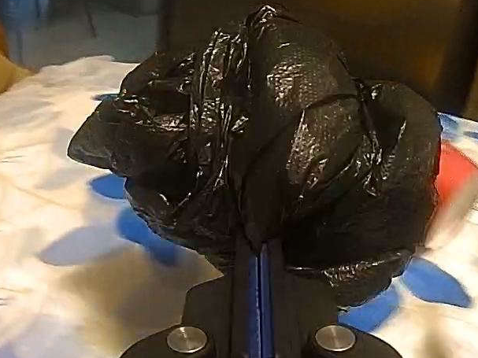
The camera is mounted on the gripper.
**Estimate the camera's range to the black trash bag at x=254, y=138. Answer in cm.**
12.1

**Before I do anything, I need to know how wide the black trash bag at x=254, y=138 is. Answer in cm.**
6.8

